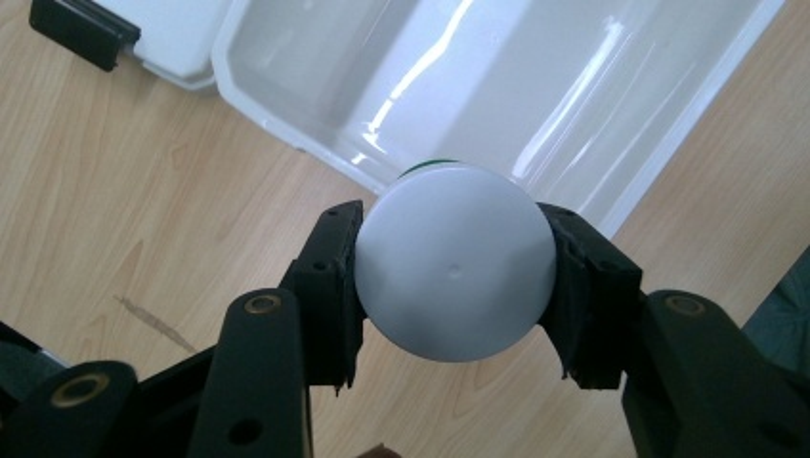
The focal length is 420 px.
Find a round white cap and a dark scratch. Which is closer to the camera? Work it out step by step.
Round white cap: at (457, 254), depth: about 8.7 cm
Dark scratch: at (142, 313), depth: about 32.7 cm
Compare the depths: 8.7 < 32.7
Closer to the camera: round white cap
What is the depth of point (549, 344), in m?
0.300
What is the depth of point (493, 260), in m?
0.088
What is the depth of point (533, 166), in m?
0.284
